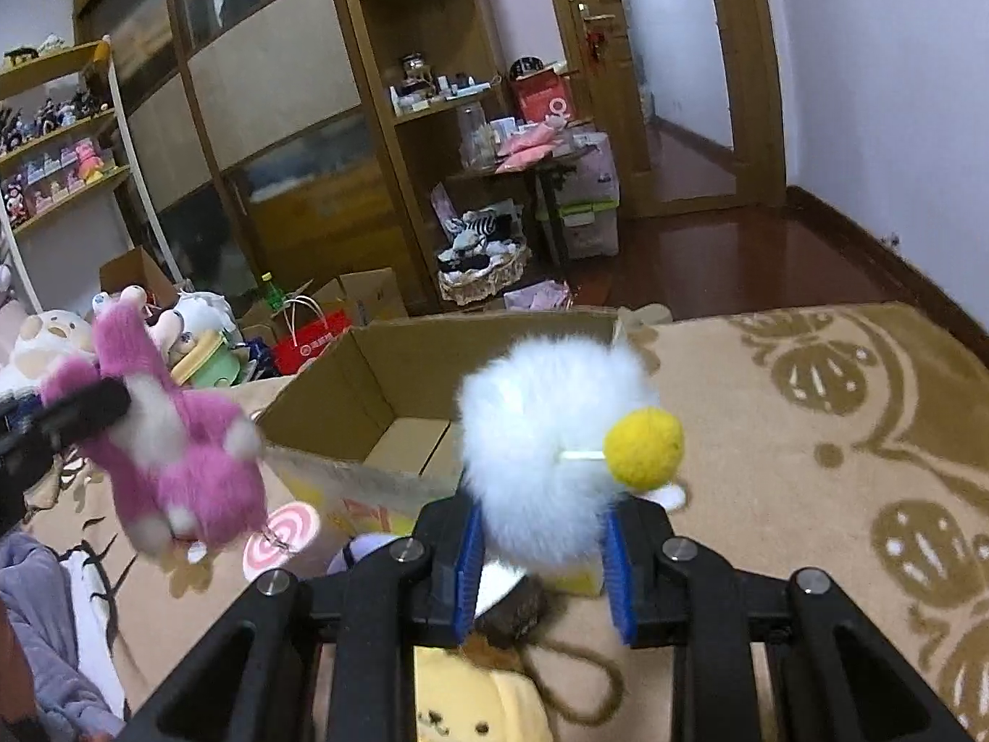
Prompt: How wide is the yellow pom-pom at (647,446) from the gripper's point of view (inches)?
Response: 0.6

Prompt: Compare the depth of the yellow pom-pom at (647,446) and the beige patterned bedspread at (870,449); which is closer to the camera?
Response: yellow pom-pom

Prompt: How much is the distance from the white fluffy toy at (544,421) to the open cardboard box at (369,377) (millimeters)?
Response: 337

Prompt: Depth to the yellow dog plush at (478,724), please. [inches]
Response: 6.0

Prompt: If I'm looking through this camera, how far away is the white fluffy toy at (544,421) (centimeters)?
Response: 9.3

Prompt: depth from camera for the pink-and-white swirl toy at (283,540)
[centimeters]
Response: 25.1

